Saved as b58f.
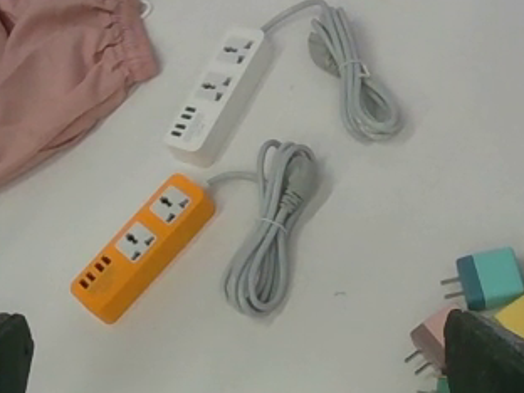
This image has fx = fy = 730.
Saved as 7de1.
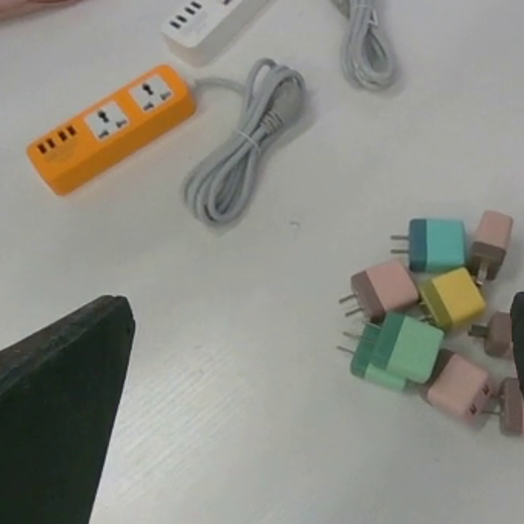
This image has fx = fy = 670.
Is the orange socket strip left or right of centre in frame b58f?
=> left
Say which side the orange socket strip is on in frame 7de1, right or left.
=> left
